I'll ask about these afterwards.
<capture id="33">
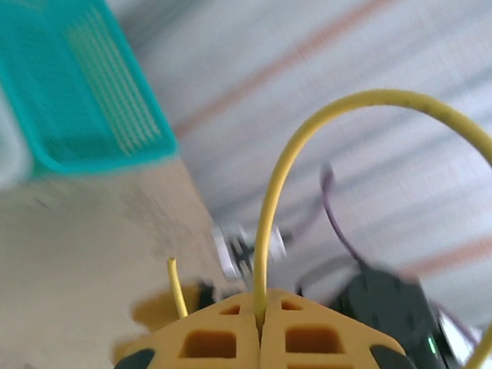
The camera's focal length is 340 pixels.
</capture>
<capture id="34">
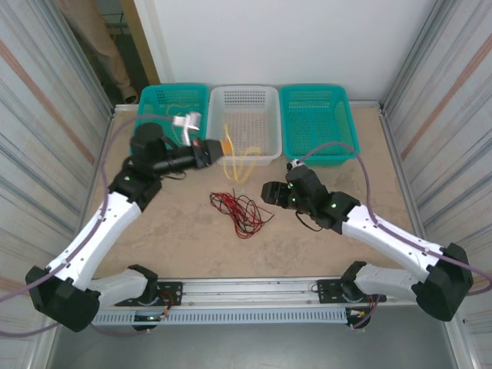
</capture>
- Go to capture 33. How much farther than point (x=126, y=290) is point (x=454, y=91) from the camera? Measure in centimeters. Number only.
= 12.8
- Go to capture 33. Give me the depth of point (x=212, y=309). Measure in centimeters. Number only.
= 8.1
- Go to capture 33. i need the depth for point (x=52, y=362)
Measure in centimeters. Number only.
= 38.1
